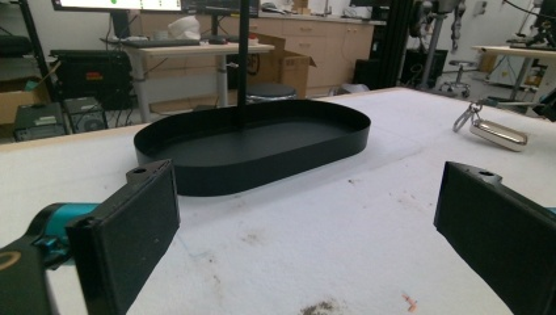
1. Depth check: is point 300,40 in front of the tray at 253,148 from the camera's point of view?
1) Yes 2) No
2
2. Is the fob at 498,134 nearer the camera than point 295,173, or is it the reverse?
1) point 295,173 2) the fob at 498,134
1
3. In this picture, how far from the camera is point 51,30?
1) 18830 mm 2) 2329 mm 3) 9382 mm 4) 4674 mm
2
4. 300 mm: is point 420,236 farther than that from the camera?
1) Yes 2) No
2
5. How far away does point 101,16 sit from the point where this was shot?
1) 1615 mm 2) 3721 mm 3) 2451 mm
3
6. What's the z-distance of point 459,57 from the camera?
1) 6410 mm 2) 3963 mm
2
